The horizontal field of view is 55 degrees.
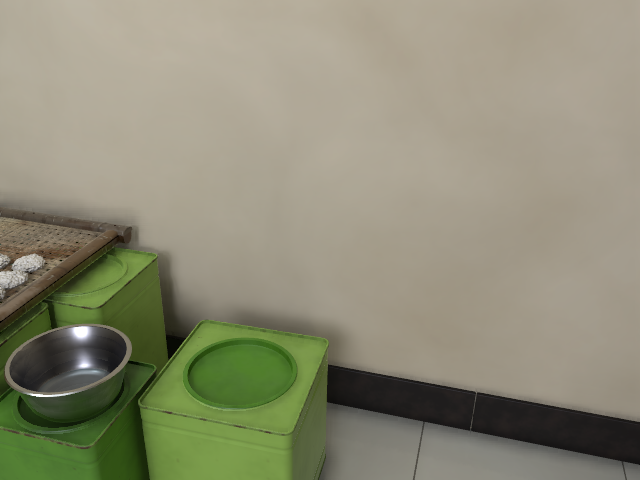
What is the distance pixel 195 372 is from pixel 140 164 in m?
0.47

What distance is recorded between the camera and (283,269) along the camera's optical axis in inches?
50.36

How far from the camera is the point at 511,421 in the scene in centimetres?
127.1

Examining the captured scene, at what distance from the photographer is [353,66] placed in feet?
3.50

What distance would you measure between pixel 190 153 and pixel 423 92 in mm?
477

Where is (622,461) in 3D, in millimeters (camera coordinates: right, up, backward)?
(613, -449, -1240)

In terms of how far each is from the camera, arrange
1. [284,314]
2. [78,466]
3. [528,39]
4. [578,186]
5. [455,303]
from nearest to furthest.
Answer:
[78,466] → [528,39] → [578,186] → [455,303] → [284,314]

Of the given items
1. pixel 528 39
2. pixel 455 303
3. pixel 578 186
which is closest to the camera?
pixel 528 39

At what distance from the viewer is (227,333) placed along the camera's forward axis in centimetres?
114.7

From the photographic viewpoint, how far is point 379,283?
4.039 ft

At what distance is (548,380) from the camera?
3.999ft

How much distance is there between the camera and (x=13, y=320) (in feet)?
3.32

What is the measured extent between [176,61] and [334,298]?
0.56m

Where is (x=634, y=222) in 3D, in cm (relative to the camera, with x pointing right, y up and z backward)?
(53.8, 3.0, -104.6)

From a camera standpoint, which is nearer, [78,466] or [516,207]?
[78,466]

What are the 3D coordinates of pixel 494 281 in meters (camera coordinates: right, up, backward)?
(0.331, -0.079, -1.162)

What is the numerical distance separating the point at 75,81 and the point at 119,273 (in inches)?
15.57

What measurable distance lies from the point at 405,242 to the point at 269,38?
0.45 metres

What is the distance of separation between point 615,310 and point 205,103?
0.86 meters

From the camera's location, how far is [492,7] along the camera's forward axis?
968 mm

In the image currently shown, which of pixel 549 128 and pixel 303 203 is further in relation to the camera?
pixel 303 203

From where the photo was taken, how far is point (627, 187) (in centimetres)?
102.6

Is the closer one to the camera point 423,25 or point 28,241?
point 423,25
